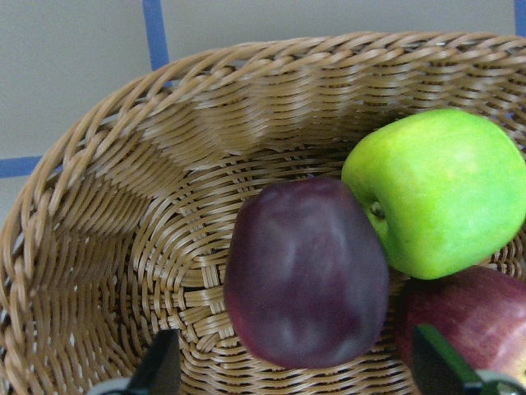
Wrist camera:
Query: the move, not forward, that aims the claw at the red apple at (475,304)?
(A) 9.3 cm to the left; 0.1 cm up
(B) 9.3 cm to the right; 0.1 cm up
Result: (B) 9.3 cm to the right; 0.1 cm up
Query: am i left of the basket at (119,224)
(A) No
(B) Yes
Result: (A) No
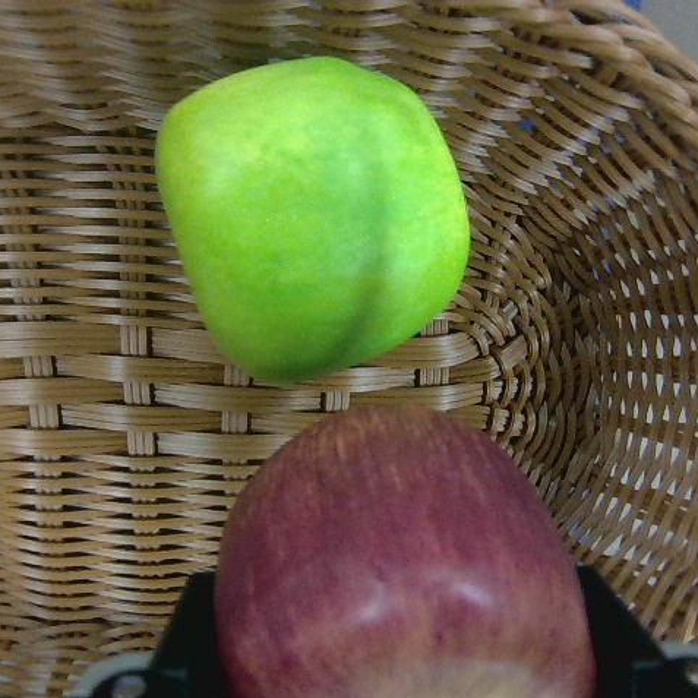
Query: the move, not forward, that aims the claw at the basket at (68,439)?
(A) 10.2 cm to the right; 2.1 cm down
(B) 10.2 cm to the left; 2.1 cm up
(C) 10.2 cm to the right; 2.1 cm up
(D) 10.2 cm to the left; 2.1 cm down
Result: (B) 10.2 cm to the left; 2.1 cm up
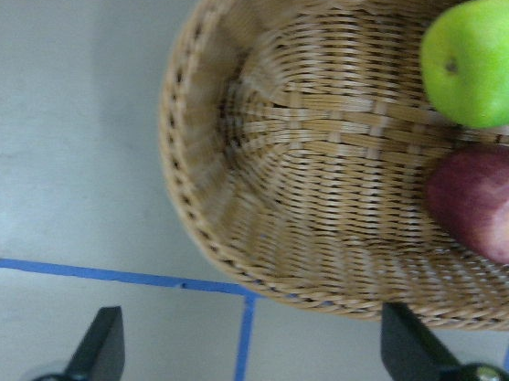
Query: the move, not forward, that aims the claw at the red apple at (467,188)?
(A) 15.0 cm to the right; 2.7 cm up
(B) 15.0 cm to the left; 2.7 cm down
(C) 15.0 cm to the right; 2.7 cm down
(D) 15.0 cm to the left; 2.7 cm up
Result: (A) 15.0 cm to the right; 2.7 cm up
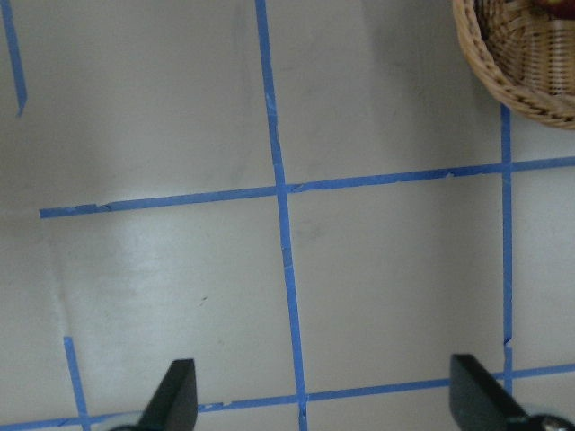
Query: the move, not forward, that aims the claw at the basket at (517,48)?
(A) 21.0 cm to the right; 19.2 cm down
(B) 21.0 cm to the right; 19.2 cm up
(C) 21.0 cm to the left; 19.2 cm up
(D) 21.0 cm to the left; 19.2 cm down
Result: (B) 21.0 cm to the right; 19.2 cm up
